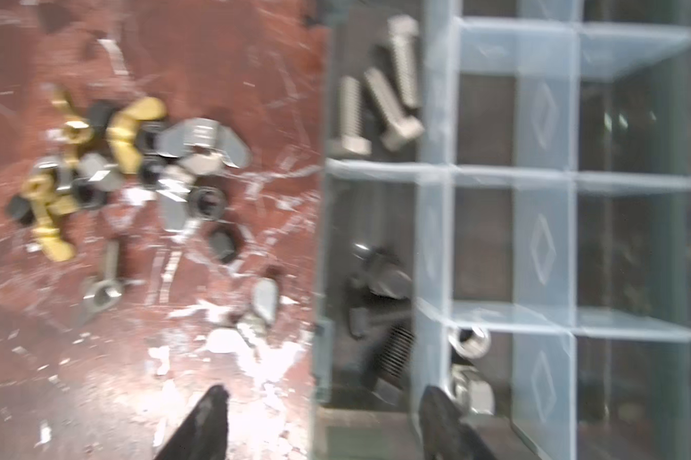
Input: Relative to the gripper, how far over to the left or right is the box located at 639,458 (inches)? Reply in plain English.
Output: Approximately 7.0 inches to the right.
Input: Would moving the gripper 1 inch in its pointing direction leave it still before the box located at 639,458? Reply YES or NO.
Output: YES.
Input: Need the vertical delta between the gripper's pointing axis and the box located at 639,458 in tool coordinates. [inches] Reply in plain English.
Output: Nudge it 4.7 inches down.
